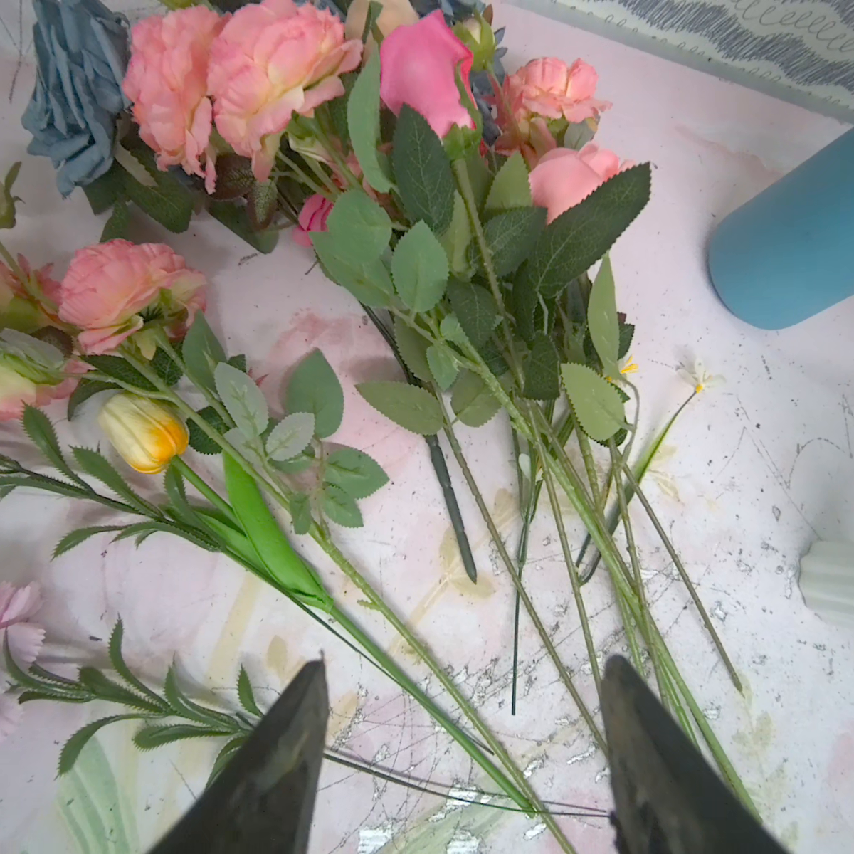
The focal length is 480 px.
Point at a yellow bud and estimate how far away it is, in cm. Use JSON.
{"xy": [145, 431], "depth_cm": 25.0}
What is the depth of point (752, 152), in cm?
43.1
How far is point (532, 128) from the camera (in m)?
0.300
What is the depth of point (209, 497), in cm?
26.5
